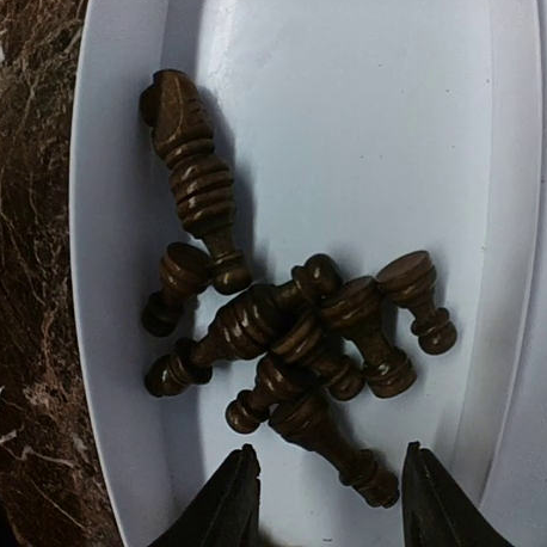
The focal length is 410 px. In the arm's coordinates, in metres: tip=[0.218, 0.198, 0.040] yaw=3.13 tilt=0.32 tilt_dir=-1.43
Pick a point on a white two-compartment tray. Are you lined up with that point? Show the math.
White two-compartment tray: at (455, 116)
Spot straight below the gripper: (334, 435)
Error right in the picture ≈ 0.033 m
Error up in the picture ≈ 0.088 m
Picture right, in the arm's axes = (cos(yaw), sin(yaw)) = (cos(3.13), sin(3.13)) = (-1.000, 0.012)
Picture up, in the arm's axes = (-sin(yaw), cos(yaw)) = (-0.012, -1.000)
Move = error right × picture right + error up × picture up = 0.033 × (-1.000, 0.012) + 0.088 × (-0.012, -1.000) = (-0.034, -0.088) m
New position = tip + move = (0.218, 0.198) + (-0.034, -0.088) = (0.184, 0.110) m
Distance to move = √((-0.034)² + (-0.088)²) = 0.094 m
Lined up (within 0.02 m)? 0.094 ≥ 0.02, so no
